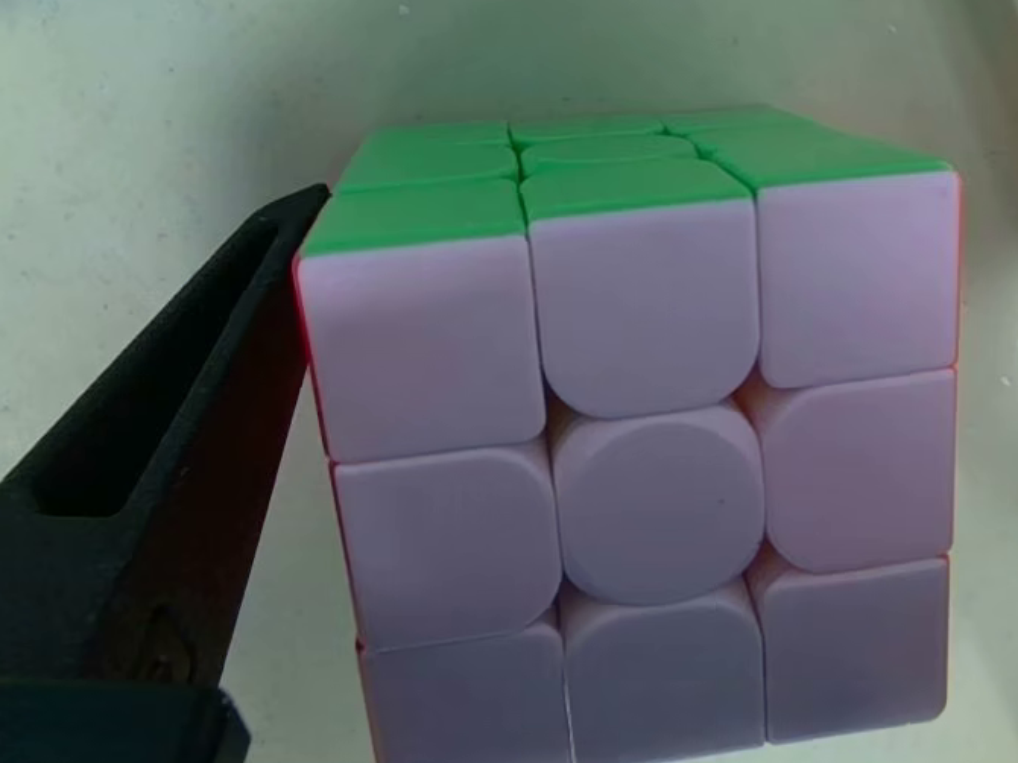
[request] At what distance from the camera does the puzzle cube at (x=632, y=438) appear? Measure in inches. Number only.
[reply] 3.4
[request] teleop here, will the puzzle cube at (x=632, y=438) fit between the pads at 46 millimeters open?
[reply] Yes.
